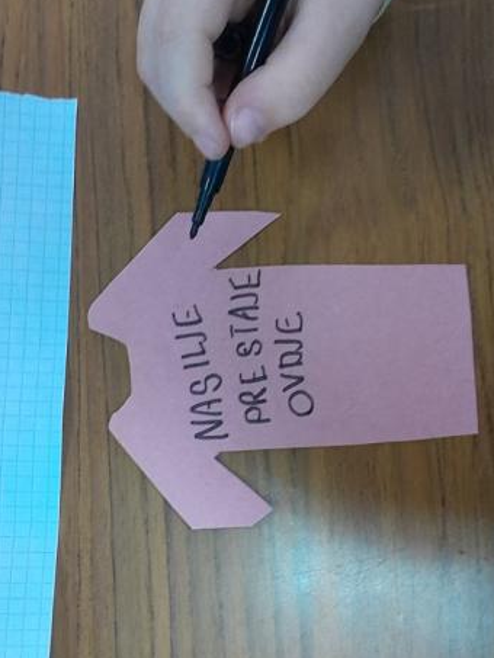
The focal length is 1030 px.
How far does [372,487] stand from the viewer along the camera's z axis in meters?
0.51

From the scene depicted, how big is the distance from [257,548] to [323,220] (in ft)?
0.58

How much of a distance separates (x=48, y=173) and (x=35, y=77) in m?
0.06

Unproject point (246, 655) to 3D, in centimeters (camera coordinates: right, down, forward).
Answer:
(0, 16, 48)

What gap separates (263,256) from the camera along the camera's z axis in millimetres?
545

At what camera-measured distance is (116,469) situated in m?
0.51

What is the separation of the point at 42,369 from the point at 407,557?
8.1 inches

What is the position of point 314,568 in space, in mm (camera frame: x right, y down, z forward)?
(33, 118, 498)

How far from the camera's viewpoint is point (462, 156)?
560mm

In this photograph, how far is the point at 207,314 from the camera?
536 mm

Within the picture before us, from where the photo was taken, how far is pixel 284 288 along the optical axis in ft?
1.77

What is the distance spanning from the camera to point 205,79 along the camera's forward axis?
0.51 meters

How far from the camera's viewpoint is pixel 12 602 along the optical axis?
1.61 ft

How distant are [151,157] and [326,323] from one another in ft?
0.42

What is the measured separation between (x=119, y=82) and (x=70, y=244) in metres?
0.09

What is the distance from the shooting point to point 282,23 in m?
0.54

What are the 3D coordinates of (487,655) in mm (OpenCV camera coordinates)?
(116, 158, 483)

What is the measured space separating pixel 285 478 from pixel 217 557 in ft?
0.17
